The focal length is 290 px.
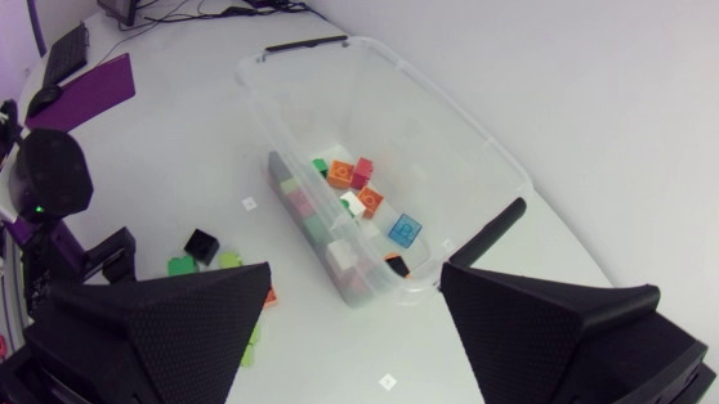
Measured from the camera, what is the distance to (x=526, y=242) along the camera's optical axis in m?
0.44

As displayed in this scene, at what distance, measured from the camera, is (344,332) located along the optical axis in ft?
1.01

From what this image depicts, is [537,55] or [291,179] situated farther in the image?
[537,55]

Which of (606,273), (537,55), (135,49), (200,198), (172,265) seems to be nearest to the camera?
(172,265)

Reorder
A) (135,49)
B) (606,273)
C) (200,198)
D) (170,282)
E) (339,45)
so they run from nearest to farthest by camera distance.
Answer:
(170,282) → (339,45) → (200,198) → (606,273) → (135,49)

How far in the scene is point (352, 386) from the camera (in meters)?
0.28

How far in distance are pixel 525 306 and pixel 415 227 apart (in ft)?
1.05

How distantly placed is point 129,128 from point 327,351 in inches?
19.34

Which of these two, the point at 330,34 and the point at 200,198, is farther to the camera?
the point at 330,34

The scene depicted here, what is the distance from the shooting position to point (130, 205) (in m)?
0.33

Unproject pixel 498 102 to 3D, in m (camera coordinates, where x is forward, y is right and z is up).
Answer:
(0.514, 0.276, 0.198)

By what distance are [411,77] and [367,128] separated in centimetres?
10.5

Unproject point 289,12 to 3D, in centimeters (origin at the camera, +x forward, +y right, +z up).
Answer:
(74.4, -21.6, 58.1)

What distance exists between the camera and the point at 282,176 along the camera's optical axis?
313 millimetres

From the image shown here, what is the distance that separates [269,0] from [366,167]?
75.2 cm

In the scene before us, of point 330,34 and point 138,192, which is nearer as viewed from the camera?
point 138,192

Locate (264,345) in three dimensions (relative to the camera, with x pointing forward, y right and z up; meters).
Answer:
(0.281, -0.103, -0.157)

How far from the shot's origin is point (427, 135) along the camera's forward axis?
1.071 ft

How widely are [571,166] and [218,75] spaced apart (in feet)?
2.36

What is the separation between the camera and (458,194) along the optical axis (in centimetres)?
31.9

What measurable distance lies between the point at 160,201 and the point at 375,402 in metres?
0.38

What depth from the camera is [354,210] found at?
1.189 feet

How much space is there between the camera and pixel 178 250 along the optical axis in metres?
0.31
